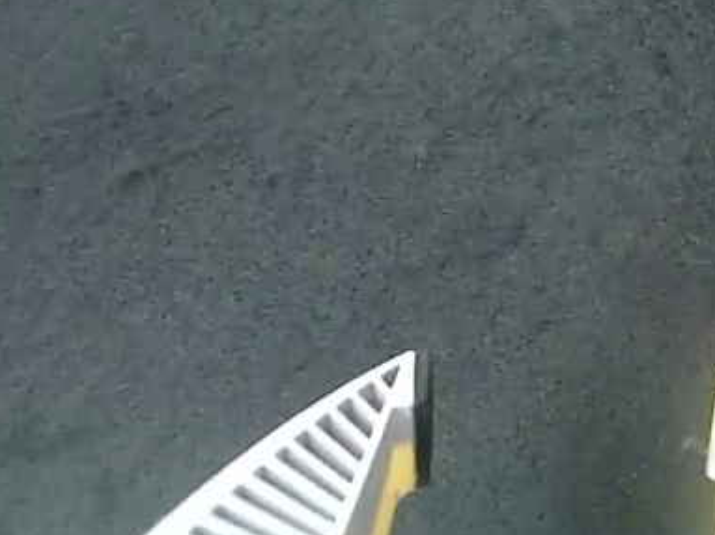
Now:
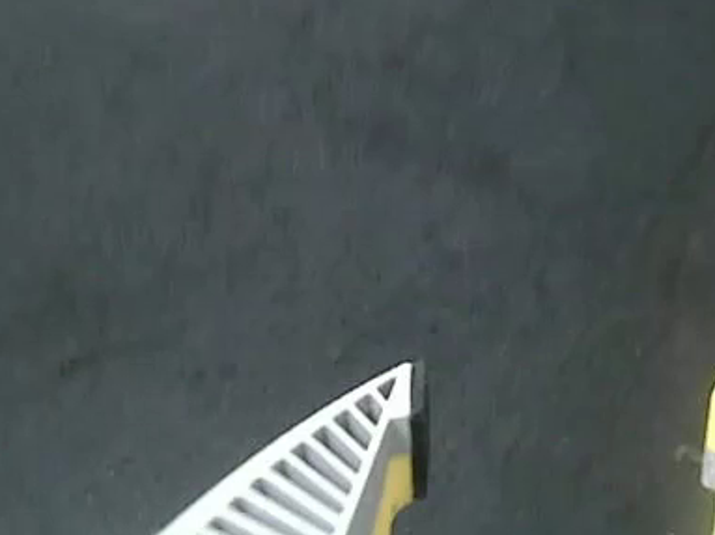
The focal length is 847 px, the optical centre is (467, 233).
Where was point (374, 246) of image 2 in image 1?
[458, 23]
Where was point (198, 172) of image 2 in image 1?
out of view
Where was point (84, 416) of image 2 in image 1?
[153, 232]
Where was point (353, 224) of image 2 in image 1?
out of view
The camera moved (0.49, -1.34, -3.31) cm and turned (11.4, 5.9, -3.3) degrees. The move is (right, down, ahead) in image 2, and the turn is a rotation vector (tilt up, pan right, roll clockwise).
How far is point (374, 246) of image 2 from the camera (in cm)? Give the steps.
Match in image 1: (458, 23)
Lens distortion: small
Without the rotation = (458, 23) rotated by (-11.4, -5.9, 3.3) degrees = (379, 192)
Parallax in y = 192 - 246 = -54 px
Pixels from centre = 192 - 233 = -41 px
Depth = (focal length * move down - pixels from centre * move ahead) / parallax = (847 * (-1.34) - (-41) * (-3.31)) / (-54) = (-1134.98 - 135.71) / (-54) = -1270.69 / (-54) = 23.5 cm
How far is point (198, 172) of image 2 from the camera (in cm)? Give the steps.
Match in image 1: out of view, so can't triangulate
Depth: about 24.6 cm
